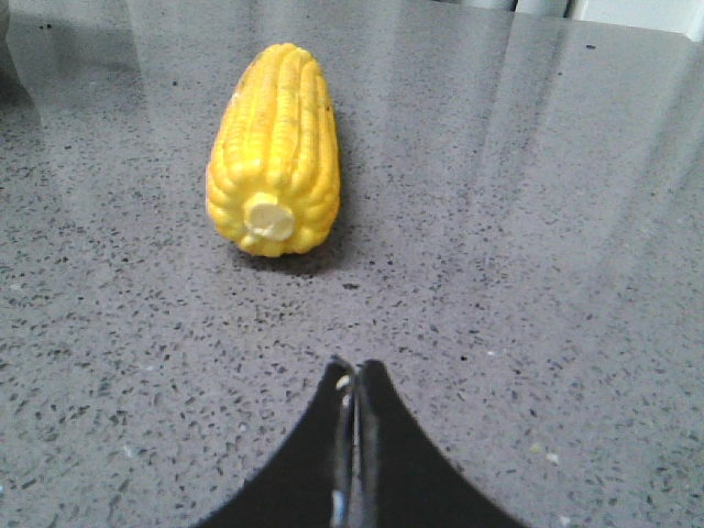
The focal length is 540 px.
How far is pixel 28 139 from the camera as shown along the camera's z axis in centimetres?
27.0

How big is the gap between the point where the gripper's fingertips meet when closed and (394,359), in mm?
62

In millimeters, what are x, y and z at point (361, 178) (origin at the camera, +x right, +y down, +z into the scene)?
(3, -37, 272)

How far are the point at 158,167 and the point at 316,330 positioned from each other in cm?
13.1

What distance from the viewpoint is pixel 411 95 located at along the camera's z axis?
0.370 meters

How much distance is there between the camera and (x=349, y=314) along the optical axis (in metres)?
0.193

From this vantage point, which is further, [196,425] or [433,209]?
[433,209]

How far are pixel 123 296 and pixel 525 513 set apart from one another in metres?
0.144

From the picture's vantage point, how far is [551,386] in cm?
17.6

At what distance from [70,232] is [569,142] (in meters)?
0.276

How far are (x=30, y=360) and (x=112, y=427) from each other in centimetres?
3.8

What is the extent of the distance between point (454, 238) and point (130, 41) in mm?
304

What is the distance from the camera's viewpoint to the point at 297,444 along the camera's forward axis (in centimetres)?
8.2

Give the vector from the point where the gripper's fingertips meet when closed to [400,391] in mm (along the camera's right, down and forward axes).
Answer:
(13, 11, 51)

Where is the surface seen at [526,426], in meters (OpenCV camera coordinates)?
(0.051, 0.052, 0.163)

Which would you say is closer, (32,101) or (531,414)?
(531,414)

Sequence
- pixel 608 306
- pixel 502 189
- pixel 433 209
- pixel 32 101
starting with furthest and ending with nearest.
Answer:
pixel 32 101 > pixel 502 189 > pixel 433 209 > pixel 608 306

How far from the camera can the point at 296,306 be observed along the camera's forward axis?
0.636ft

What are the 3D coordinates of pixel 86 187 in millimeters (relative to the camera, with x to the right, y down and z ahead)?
(-120, -29, 241)

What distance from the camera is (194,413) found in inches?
6.11

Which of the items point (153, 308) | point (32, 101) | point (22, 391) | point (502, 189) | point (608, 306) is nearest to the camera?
point (22, 391)

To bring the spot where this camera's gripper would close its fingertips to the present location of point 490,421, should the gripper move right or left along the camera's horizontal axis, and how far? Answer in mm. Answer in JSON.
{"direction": "right", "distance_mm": 40}

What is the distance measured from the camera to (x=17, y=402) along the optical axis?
0.153m

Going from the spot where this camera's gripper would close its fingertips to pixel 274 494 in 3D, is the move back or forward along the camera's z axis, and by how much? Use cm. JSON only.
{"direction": "back", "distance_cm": 4.8}

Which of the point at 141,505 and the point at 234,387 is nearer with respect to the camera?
the point at 141,505

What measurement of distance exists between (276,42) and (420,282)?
0.300m

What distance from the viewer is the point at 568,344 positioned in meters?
0.192
